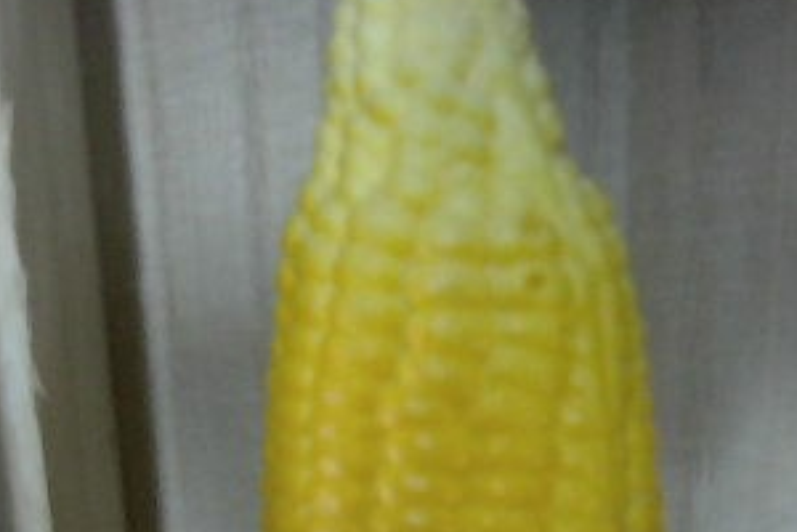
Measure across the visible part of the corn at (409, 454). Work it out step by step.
Real size ≈ 4.1 cm
Edges: (268, 460), (652, 444)
Apparent size = √((652 − 268)² + (460 − 444)²) = 384 px
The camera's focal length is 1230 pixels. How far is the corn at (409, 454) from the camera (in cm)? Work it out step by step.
Depth = focal length × real size / apparent size = 1230 × 4.1 / 384 = 13.1 cm
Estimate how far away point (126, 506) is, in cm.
17.9
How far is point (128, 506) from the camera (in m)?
0.180
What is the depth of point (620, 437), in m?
0.128
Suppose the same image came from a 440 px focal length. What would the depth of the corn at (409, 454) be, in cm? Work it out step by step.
Depth = focal length × real size / apparent size = 440 × 4.1 / 384 = 4.7 cm
